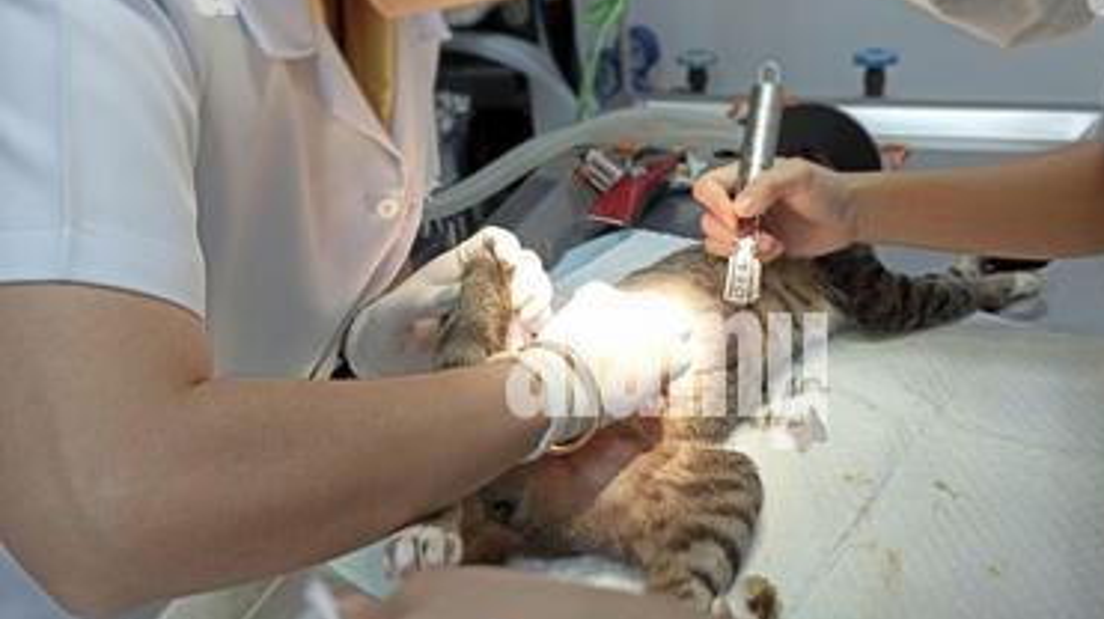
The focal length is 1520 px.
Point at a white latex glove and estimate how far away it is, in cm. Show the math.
Position in the image: (438, 296)
Opposite edges: (346, 355), (537, 257)
Size in the image = sqrt((537 - 346)^2 + (355 - 257)^2) = 215 px
Real size ≈ 13.0 cm
Distance from the camera = focal length * real size / size in the image = 1520 * 13.0 / 215 = 91.9 cm
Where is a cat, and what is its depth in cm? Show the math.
Position in the image: (679, 456)
Opposite edges: (406, 540), (1037, 278)
Size in the image = sqrt((1037 - 406)^2 + (540 - 278)^2) = 683 px
Real size ≈ 38.9 cm
Distance from the camera = focal length * real size / size in the image = 1520 * 38.9 / 683 = 86.6 cm
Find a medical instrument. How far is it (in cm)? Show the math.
Position in the image: (748, 174)
Opposite edges: (739, 305), (772, 63)
Size in the image = sqrt((772 - 739)^2 + (305 - 63)^2) = 244 px
Real size ≈ 14.3 cm
Distance from the camera = focal length * real size / size in the image = 1520 * 14.3 / 244 = 89.1 cm
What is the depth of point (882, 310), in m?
1.03
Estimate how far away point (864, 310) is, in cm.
104.1
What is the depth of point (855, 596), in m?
0.76
